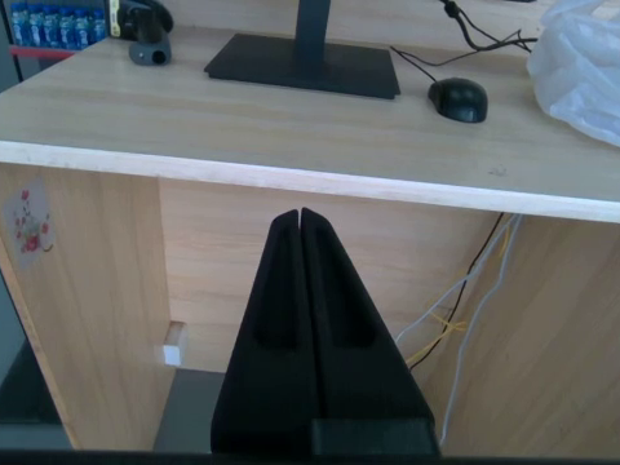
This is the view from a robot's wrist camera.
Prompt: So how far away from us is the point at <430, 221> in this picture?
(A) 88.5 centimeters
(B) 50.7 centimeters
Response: A

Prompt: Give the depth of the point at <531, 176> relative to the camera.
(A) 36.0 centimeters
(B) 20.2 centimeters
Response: A

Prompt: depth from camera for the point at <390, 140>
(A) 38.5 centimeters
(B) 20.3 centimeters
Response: A

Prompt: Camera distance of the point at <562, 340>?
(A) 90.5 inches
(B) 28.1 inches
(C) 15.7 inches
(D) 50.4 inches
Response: B

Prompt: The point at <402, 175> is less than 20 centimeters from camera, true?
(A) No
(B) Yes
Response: A

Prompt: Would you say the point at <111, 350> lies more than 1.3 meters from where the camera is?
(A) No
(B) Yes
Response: A

